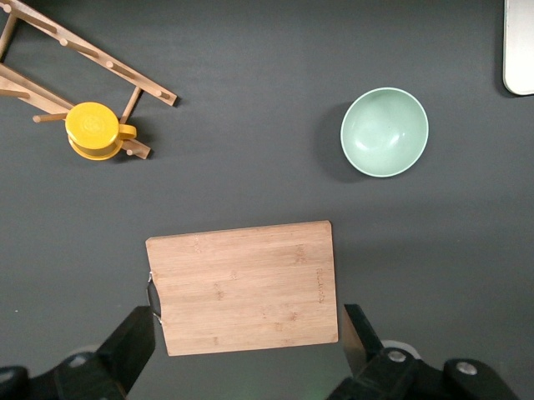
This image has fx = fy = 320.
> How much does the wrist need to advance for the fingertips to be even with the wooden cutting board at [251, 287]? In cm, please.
Roughly 42 centimetres ahead of the tips.
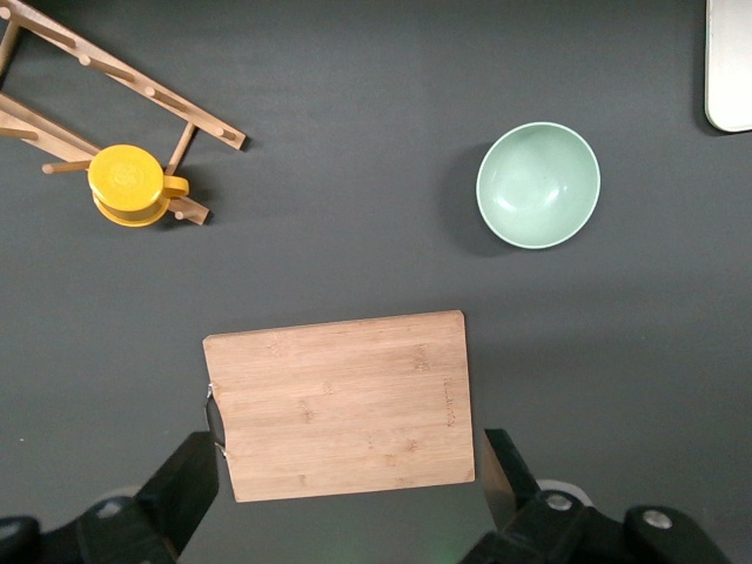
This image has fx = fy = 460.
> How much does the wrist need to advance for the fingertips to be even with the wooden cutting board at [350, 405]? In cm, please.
Roughly 42 centimetres ahead of the tips.
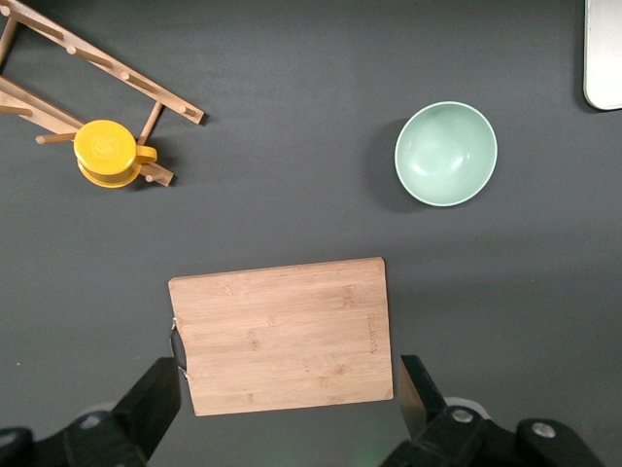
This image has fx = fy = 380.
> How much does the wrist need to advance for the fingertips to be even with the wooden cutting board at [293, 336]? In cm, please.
Roughly 42 centimetres ahead of the tips.
